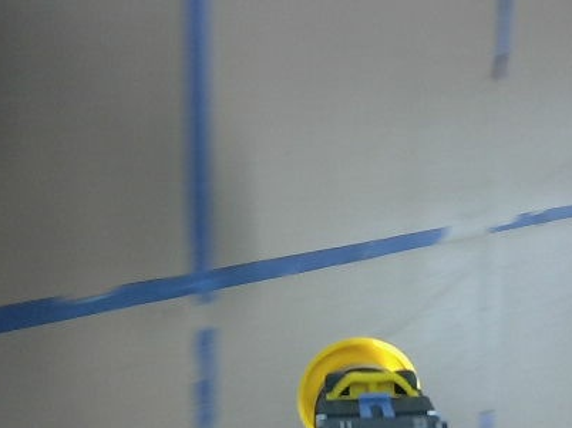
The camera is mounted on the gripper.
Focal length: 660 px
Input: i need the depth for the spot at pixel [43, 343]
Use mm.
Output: That's 275 millimetres.
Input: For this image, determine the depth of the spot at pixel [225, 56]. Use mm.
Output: Its depth is about 334 millimetres.
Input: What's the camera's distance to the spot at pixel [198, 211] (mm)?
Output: I'd say 327 millimetres.
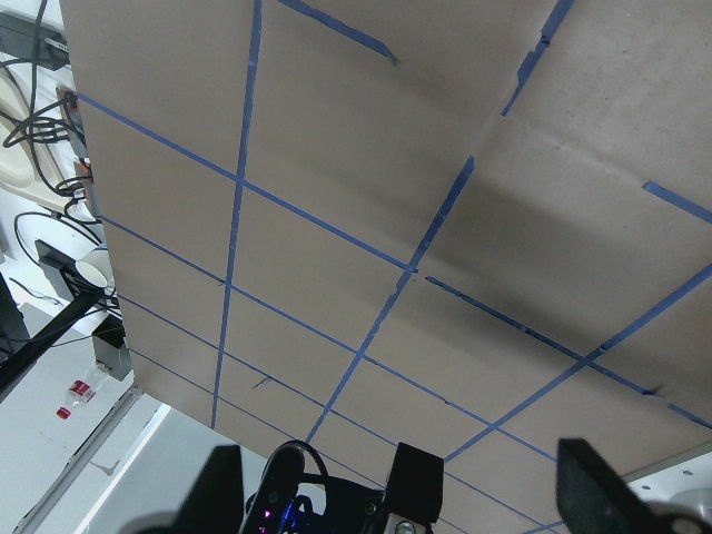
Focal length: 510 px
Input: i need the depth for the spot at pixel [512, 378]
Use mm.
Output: That's 706 millimetres.
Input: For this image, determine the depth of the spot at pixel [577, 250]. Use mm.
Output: Its depth is about 517 millimetres.
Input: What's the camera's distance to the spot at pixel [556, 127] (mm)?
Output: I'd say 437 millimetres.
